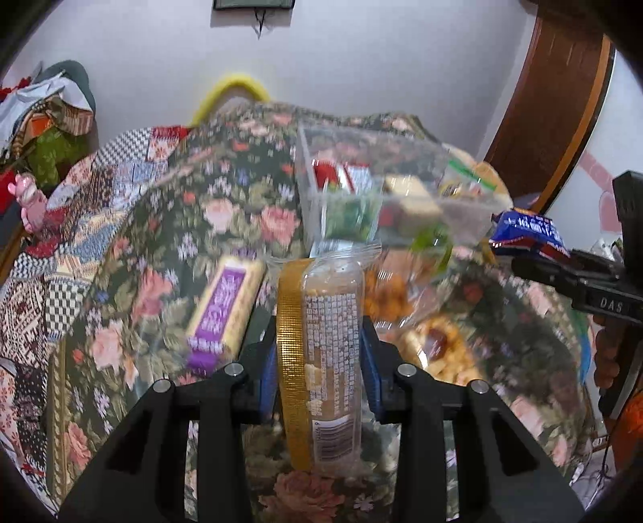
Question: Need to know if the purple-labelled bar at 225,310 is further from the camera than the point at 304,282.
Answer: yep

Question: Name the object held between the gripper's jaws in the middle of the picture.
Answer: A packaged snack with a gold edge

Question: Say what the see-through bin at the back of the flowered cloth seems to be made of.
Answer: Clear plastic

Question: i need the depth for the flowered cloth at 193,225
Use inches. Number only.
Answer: 9.5

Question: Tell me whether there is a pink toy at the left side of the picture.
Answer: Yes, there is a pink toy at the left side.

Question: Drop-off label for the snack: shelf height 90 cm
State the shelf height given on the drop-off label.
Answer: The label gives a shelf height of 90 cm.

